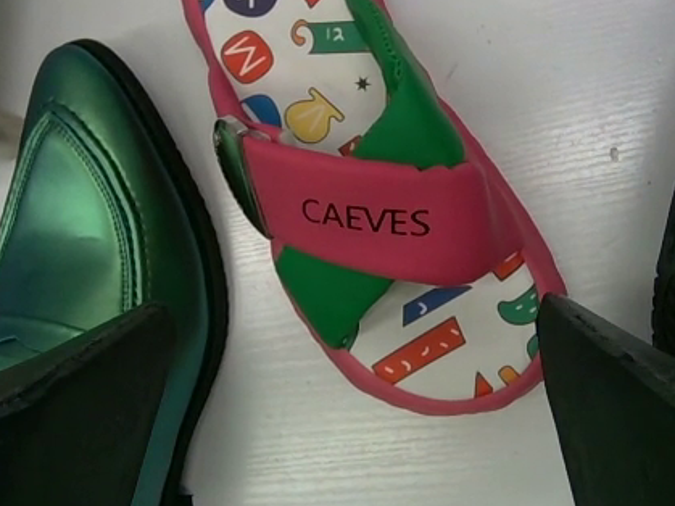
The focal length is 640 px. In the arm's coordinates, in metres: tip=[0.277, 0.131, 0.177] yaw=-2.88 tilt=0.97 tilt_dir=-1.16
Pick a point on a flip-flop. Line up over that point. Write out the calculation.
Flip-flop: pixel (416, 268)
Spot straight below the gripper: (428, 299)
Offset right in the image ≈ 0.003 m
Offset up in the image ≈ 0.012 m
Image right, in the arm's axes = (cos(yaw), sin(yaw)) = (cos(-2.88), sin(-2.88)) = (-0.966, -0.259)
Image up, in the arm's axes = (-sin(yaw), cos(yaw)) = (0.259, -0.966)
Move = offset right × image right + offset up × image up = 0.003 × (-0.966, -0.259) + 0.012 × (0.259, -0.966) = (0.000, -0.012) m
New position = tip + move = (0.277, 0.131) + (0.000, -0.012) = (0.277, 0.119) m
Length of the move = √(0.000² + (-0.012)²) = 0.012 m
Lined up to begin with (within 0.02 m)? 0.012 < 0.02, so yes
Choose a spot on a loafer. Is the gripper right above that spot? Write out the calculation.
Loafer: pixel (105, 234)
Spot straight below the gripper: (428, 299)
Offset right in the image ≈ -0.139 m
Offset up in the image ≈ 0.030 m
Image right, in the arm's axes = (cos(yaw), sin(yaw)) = (cos(-2.88), sin(-2.88)) = (-0.966, -0.259)
Image up, in the arm's axes = (-sin(yaw), cos(yaw)) = (0.259, -0.966)
Move = offset right × image right + offset up × image up = -0.139 × (-0.966, -0.259) + 0.030 × (0.259, -0.966) = (0.142, 0.007) m
New position = tip + move = (0.277, 0.131) + (0.142, 0.007) = (0.419, 0.138) m
Length of the move = √(0.142² + 0.007²) = 0.142 m
Lined up (within 0.02 m)? 0.142 ≥ 0.02, so no
